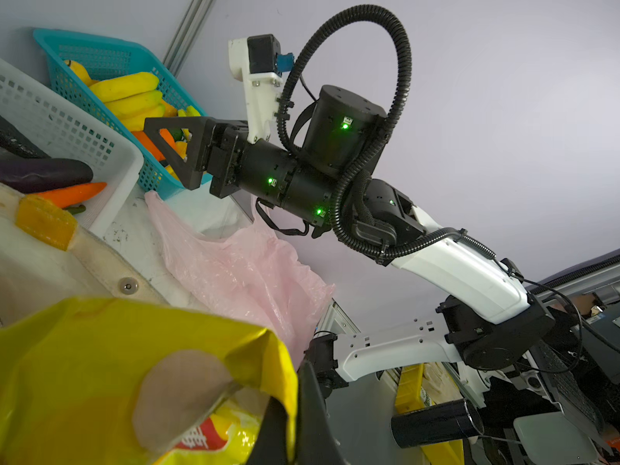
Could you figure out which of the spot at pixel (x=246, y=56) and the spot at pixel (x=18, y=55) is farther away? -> the spot at pixel (x=18, y=55)
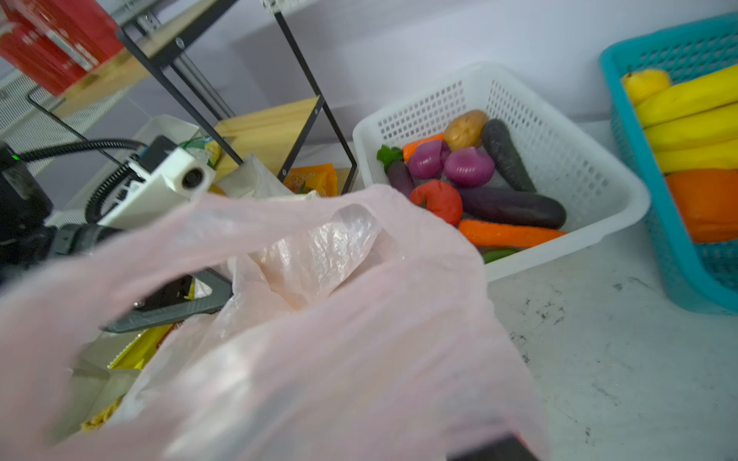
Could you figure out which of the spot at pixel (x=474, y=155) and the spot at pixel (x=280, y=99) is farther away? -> the spot at pixel (x=280, y=99)
